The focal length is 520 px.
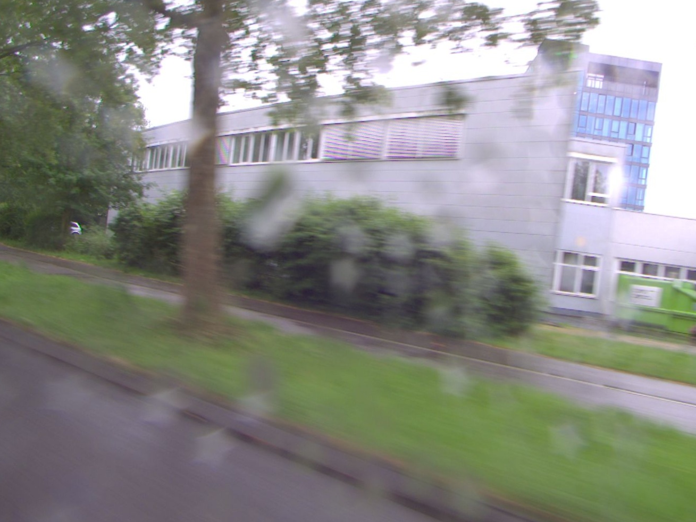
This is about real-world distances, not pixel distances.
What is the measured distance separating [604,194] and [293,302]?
748 inches

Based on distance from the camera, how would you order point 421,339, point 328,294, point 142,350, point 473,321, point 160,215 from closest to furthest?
point 142,350 < point 473,321 < point 421,339 < point 328,294 < point 160,215

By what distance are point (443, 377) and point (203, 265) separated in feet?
13.6

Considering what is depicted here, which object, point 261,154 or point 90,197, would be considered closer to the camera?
point 90,197

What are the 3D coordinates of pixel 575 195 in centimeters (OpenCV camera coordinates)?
(1479, -415, 3294)

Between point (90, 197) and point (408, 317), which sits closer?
point (408, 317)

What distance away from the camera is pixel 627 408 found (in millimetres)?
7064

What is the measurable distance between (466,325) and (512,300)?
7.25 ft

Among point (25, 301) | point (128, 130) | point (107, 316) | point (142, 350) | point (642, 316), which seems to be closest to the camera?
point (142, 350)

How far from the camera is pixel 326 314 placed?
49.7ft

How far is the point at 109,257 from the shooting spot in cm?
2788

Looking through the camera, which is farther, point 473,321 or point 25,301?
point 473,321

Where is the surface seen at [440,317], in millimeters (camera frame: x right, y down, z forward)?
(2438, 1429, 13515)

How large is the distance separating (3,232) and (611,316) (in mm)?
40956

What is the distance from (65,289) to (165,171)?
96.4ft

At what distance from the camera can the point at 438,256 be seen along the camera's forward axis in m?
13.7

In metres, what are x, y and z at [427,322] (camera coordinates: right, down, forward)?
(2.06, 1.55, 13.44)

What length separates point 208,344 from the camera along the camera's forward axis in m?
8.12

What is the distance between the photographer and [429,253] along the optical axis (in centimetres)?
1370

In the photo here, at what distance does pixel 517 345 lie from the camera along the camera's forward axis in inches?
469

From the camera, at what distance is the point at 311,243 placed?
15796mm

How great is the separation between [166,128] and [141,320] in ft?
118

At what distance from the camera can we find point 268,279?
19057mm
